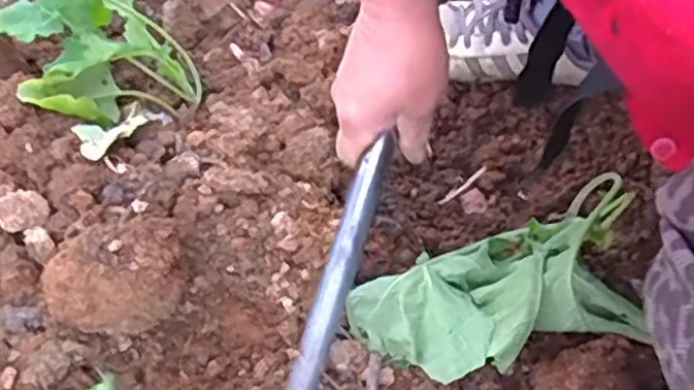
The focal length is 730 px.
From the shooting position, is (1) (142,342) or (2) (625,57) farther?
(1) (142,342)

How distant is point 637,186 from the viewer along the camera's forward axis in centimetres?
63.0

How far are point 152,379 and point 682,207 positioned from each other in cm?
37.5

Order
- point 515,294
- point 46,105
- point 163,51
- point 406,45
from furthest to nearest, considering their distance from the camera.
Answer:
point 163,51 > point 46,105 > point 515,294 > point 406,45

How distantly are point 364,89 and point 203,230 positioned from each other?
16.5 cm

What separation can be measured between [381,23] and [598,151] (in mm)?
318

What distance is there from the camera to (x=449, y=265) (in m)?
0.512

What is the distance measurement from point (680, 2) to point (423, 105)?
0.283m

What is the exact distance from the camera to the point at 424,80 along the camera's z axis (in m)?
0.446

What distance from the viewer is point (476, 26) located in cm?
68.3

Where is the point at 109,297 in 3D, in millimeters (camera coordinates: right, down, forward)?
(-153, 66, 472)

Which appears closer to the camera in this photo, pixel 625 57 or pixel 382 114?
pixel 625 57

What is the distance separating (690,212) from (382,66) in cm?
25.8

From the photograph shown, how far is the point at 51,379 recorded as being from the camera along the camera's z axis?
444mm

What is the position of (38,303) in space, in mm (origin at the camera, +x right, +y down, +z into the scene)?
(-207, 73, 490)

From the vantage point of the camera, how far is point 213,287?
0.532 m

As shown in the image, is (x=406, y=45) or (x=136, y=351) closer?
(x=406, y=45)

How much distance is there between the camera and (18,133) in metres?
0.535

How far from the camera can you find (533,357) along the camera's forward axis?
493mm

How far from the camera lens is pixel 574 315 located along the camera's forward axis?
0.479 meters

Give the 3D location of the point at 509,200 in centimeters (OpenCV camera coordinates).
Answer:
(15.1, 0.5, 67.5)

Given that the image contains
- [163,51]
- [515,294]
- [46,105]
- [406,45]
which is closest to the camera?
[406,45]

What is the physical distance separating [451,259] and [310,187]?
121mm
